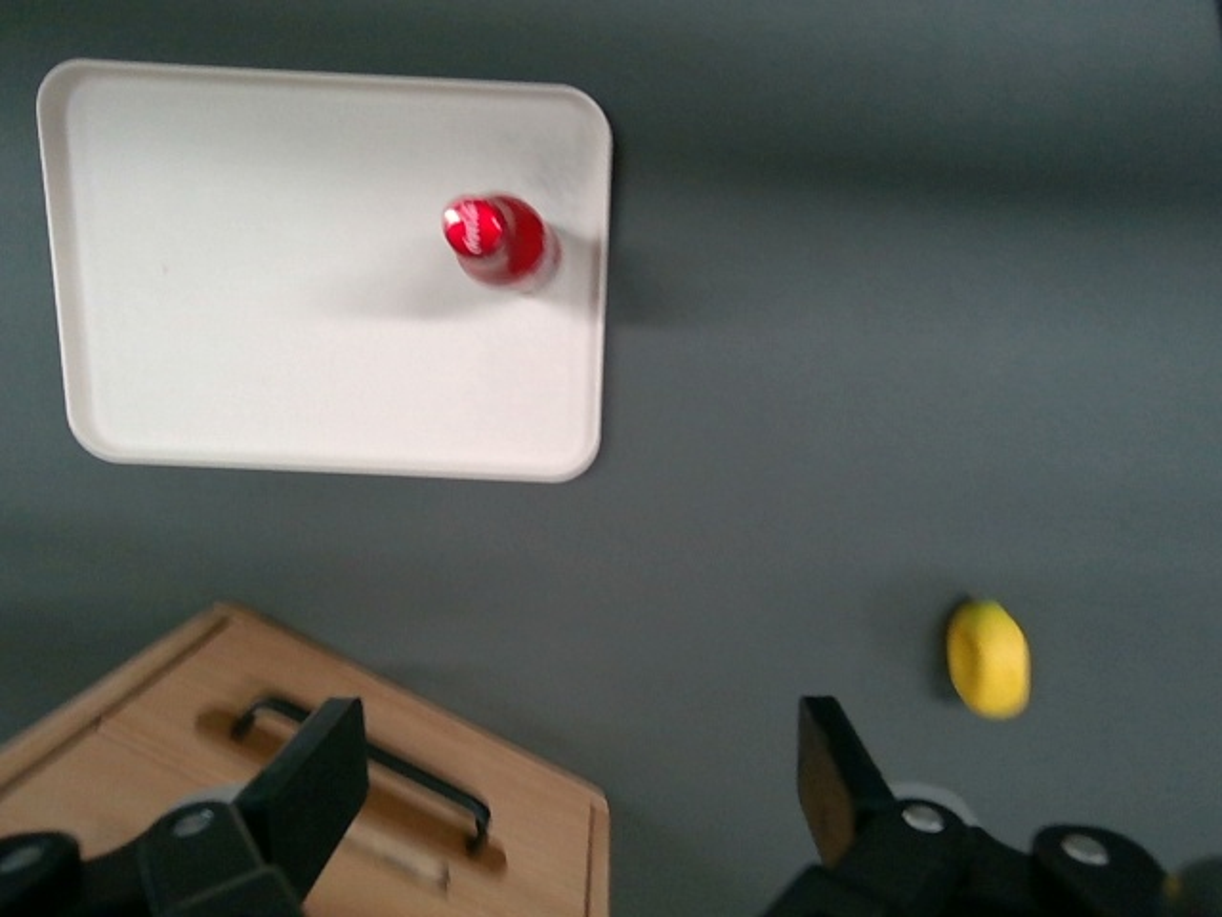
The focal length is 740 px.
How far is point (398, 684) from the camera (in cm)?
57.5
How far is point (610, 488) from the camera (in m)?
0.55
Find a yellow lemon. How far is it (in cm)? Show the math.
Pixel: (991, 656)
Endpoints: (987, 600), (987, 719)
Size in the image = 719 − 600 = 119 px
True size ≈ 8.8 cm
Depth = focal length × true size / size in the image = 740 × 8.8 / 119 = 54.7 cm
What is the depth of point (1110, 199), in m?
0.51
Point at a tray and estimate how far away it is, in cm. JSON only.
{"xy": [289, 287], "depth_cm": 51.2}
